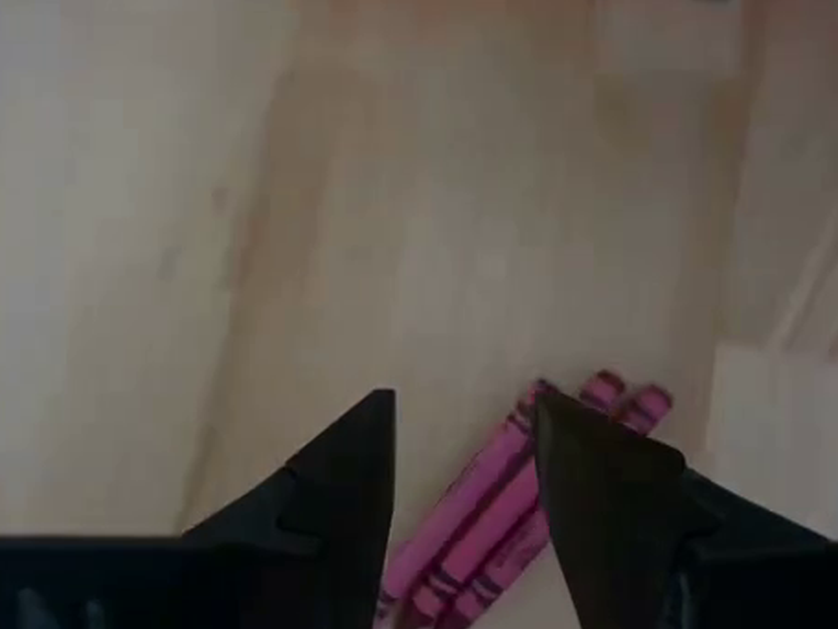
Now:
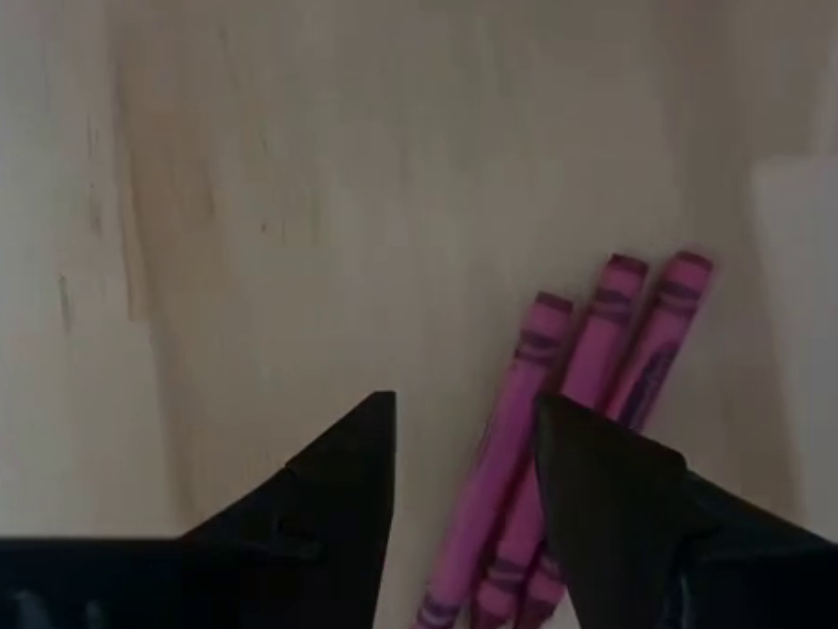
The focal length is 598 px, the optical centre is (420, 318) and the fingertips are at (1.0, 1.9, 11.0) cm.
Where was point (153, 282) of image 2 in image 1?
[247, 266]
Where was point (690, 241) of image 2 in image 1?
[660, 379]
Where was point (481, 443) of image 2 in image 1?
[455, 482]
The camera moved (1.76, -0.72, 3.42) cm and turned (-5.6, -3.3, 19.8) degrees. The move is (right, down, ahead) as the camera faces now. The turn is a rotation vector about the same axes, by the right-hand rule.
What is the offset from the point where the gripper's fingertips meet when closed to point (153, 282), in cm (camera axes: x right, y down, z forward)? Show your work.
Same point in image 1: (247, 266)
Lens distortion: small
Corrected for the turn = (247, 266) rotated by (5.6, 3.3, -19.8) degrees = (265, 265)
Parallax in x = 265 - 153 = 112 px
Pixels from centre = 265 - 420 = -155 px
Depth = (focal length × move right - pixels from centre × move ahead) / parallax = (598 × 1.76 - (-155) × 3.42) / 112 = (1052.48 - (-530.1)) / 112 = 1582.58 / 112 = 14.1 cm
Right of the camera = (x - centre x) × depth / focal length = (153 - 420) × 14.1 / 598 = -6.3 cm
Down from the camera = (y - centre y) × depth / focal length = (282 - 318) × 14.1 / 598 = -0.8 cm
Offset = (right, down, depth) - fingertips = (-6.3, -0.8, 14.1) - (1.0, 1.9, 11.0) = (-7.3, -2.7, 3.1) cm
Between the fingers? no
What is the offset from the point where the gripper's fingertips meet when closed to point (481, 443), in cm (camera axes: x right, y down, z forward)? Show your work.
Same point in image 1: (455, 482)
Lens distortion: small
Corrected for the turn = (455, 482) rotated by (5.6, 3.3, -19.8) degrees = (531, 396)
Parallax in x = 531 - 481 = 50 px
Pixels from centre = 531 - 420 = 111 px
Depth = (focal length × move right - pixels from centre × move ahead) / parallax = (598 × 1.76 - 111 × 3.42) / 50 = (1052.48 - 379.62) / 50 = 672.86 / 50 = 13.5 cm
Right of the camera = (x - centre x) × depth / focal length = (481 - 420) × 13.5 / 598 = 1.4 cm
Down from the camera = (y - centre y) × depth / focal length = (443 - 318) × 13.5 / 598 = 2.8 cm
Offset = (right, down, depth) - fingertips = (1.4, 2.8, 13.5) - (1.0, 1.9, 11.0) = (0.4, 0.9, 2.5) cm
Between the fingers? no
